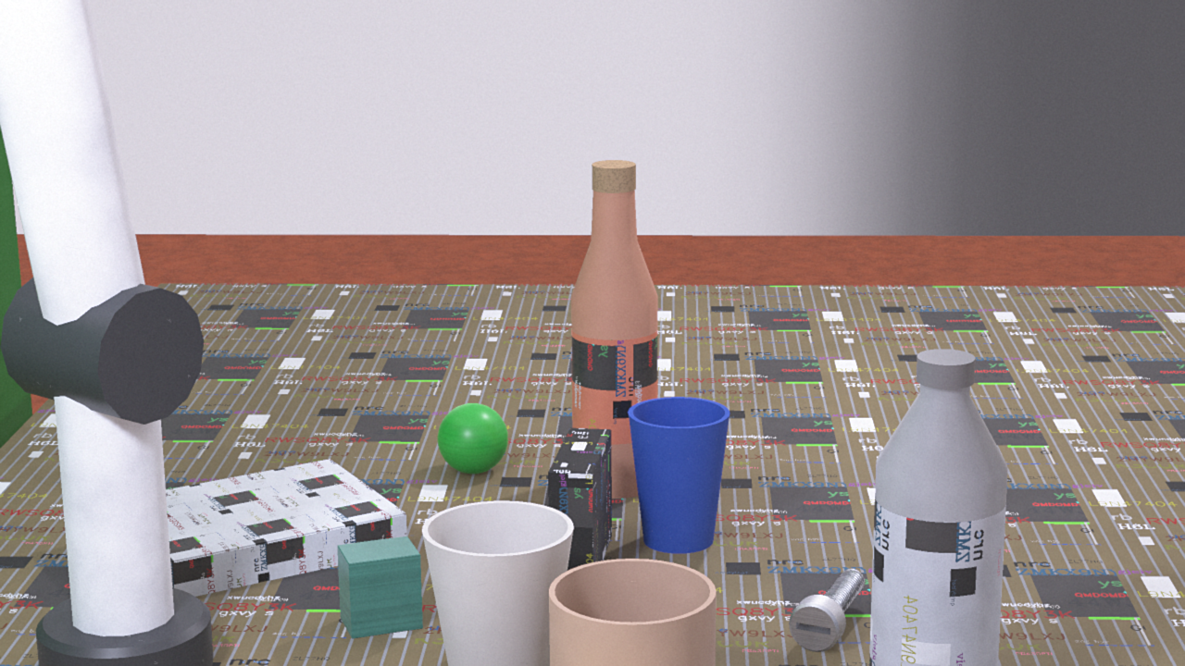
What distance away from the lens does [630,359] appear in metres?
1.403

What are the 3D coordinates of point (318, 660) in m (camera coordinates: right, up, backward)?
(-0.158, -0.188, -1.177)

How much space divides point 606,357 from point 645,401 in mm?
64

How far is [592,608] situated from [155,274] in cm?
440.6

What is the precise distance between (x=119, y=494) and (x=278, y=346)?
2.289 feet

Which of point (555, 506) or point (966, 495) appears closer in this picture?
point (966, 495)

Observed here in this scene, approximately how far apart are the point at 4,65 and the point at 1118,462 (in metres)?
0.855

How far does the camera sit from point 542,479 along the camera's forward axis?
146.7cm

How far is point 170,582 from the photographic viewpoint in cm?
114.9

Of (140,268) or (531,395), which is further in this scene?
(531,395)

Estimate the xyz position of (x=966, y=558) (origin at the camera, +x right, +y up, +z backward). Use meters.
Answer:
(0.194, -0.117, -1.066)

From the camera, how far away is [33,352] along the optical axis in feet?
3.575

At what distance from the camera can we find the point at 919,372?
42.04 inches

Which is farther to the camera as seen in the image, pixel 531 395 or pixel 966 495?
pixel 531 395

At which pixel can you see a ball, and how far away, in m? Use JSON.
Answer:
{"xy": [472, 438], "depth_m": 1.451}

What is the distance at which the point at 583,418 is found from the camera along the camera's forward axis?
1.422 m

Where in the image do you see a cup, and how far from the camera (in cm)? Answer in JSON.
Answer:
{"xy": [496, 587], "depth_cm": 111.4}

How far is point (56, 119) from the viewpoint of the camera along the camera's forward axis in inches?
40.72

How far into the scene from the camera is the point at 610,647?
1.027 metres
